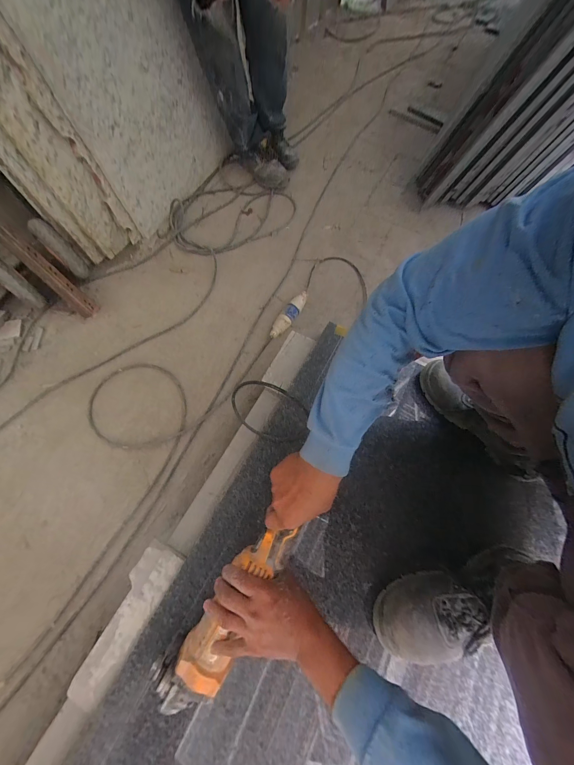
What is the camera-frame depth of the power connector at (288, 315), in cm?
87.7
